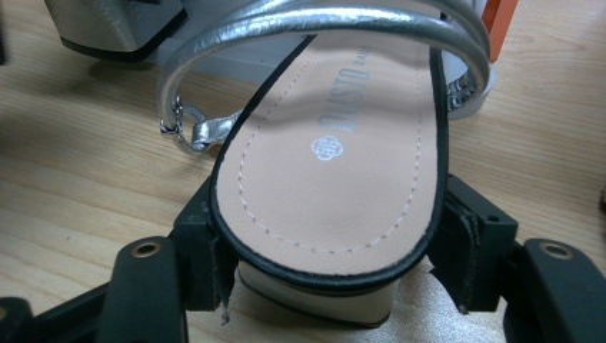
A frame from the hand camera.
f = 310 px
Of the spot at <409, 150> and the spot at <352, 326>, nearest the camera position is the spot at <409, 150>.
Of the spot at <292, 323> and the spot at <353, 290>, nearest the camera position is the spot at <353, 290>.
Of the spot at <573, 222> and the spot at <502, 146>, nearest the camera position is the spot at <573, 222>.
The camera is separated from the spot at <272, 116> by 2.8in.
